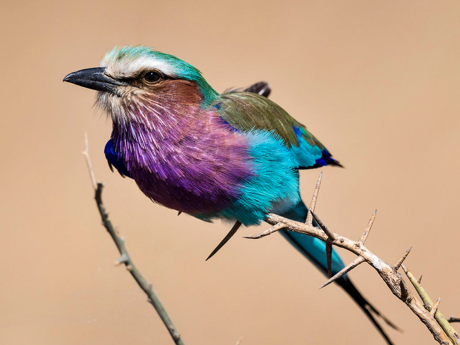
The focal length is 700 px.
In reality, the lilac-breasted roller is 104 mm wide.
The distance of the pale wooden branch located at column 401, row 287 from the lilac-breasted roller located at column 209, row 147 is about 159 mm.
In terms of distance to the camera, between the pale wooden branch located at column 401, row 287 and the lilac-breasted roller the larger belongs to the lilac-breasted roller.
